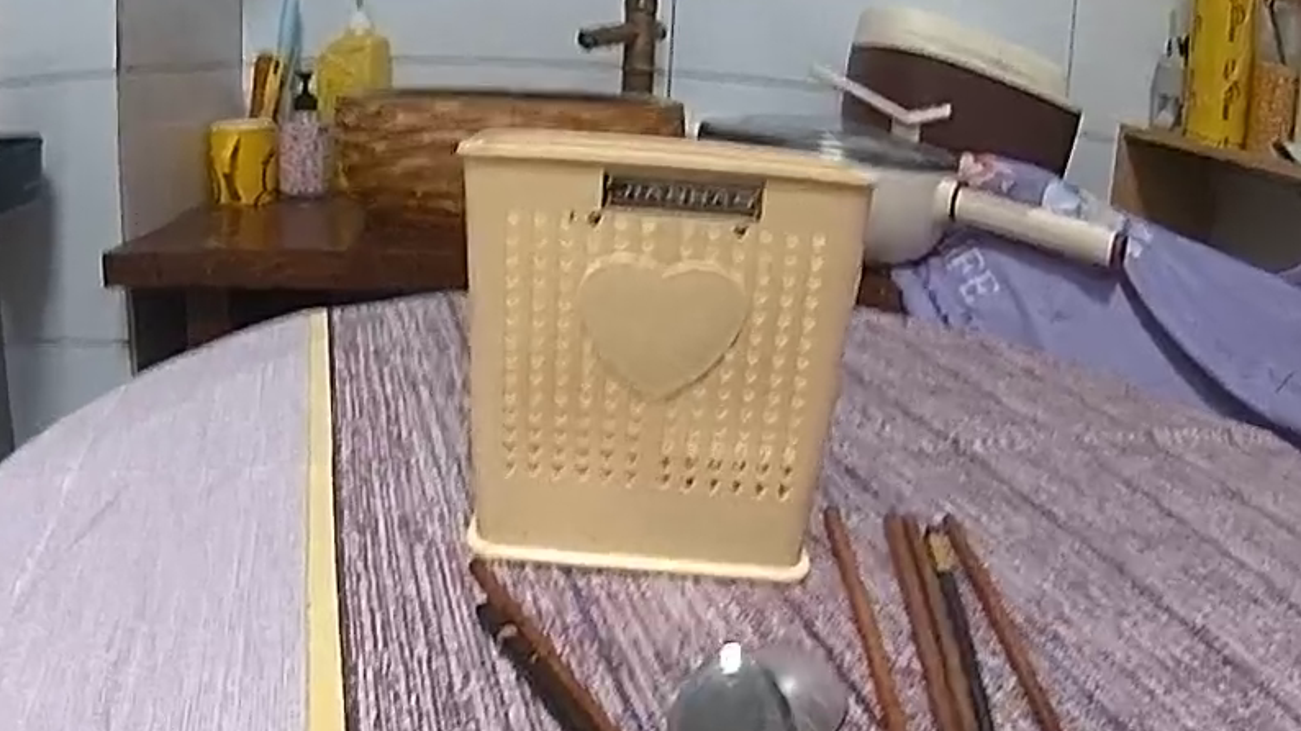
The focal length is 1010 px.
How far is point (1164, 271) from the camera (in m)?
0.81
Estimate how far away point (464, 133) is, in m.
0.91
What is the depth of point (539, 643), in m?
0.32
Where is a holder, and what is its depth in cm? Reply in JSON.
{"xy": [666, 354], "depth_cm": 34.1}
